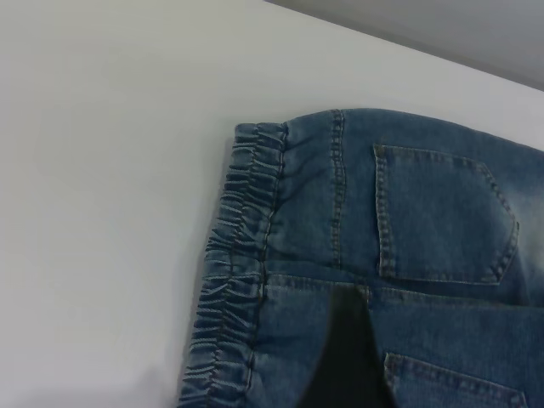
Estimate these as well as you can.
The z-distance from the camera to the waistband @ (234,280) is 35.5 centimetres.
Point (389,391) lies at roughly 36.8 centimetres from the camera.
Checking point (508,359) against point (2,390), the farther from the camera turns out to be point (508,359).
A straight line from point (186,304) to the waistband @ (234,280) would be 3.9 centimetres long.
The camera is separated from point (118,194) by 38.0 centimetres.
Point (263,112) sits 44.7 centimetres from the camera.
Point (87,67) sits 41.3 centimetres from the camera.
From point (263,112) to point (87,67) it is 14.5 centimetres.
